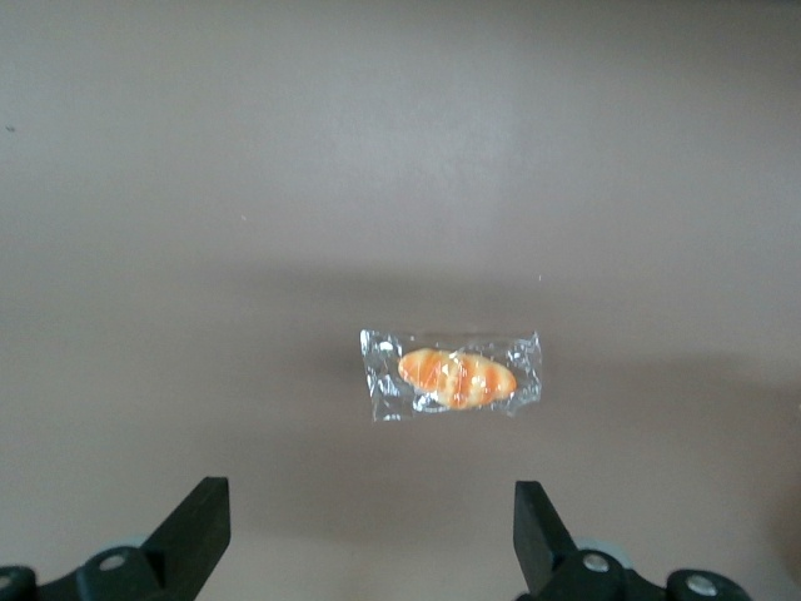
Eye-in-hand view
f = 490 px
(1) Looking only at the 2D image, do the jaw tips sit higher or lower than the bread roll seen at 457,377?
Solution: Lower
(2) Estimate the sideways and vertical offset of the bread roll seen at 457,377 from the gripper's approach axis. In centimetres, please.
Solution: 7.2 centimetres right, 8.4 centimetres down
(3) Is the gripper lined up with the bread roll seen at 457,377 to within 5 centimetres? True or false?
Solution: False
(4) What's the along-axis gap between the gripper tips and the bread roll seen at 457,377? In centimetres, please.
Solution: Approx. 35.8 centimetres
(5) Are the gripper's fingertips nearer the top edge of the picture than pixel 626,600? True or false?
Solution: True
